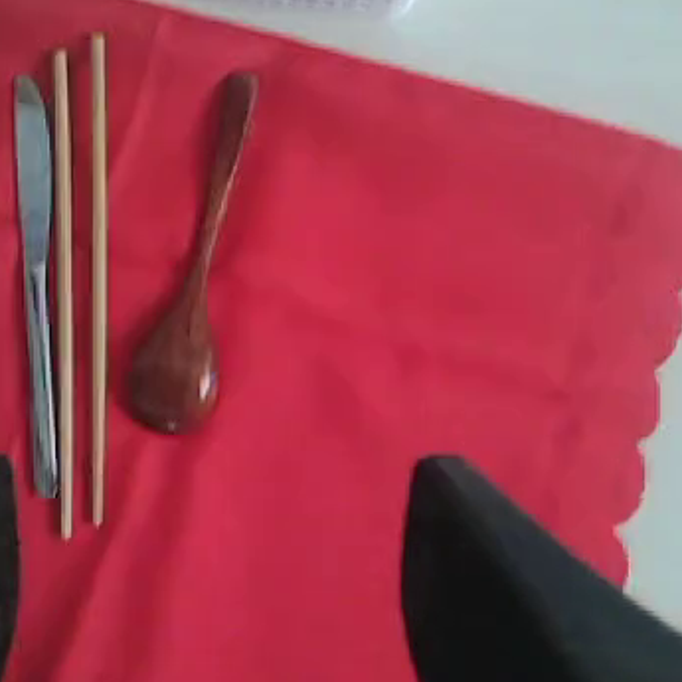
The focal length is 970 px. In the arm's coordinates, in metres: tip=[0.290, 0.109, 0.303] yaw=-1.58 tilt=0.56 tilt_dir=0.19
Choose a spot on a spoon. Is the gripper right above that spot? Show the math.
Spoon: pixel (174, 380)
Where the gripper would land: (279, 465)
Error right in the picture ~ -0.046 m
Error up in the picture ~ 0.036 m
Picture right, in the arm's axes = (cos(yaw), sin(yaw)) = (cos(-1.58), sin(-1.58)) = (-0.009, -1.000)
Picture up, in the arm's axes = (-sin(yaw), cos(yaw)) = (1.000, -0.009)
Move = error right * picture right + error up * picture up = -0.046 * (-0.009, -1.000) + 0.036 * (1.000, -0.009) = (0.036, 0.046) m
New position = tip + move = (0.290, 0.109) + (0.036, 0.046) = (0.326, 0.155) m
Distance to move = sqrt(0.036**2 + 0.046**2) = 0.058 m
Lined up (within 0.02 m)? 0.058 >= 0.02, so no
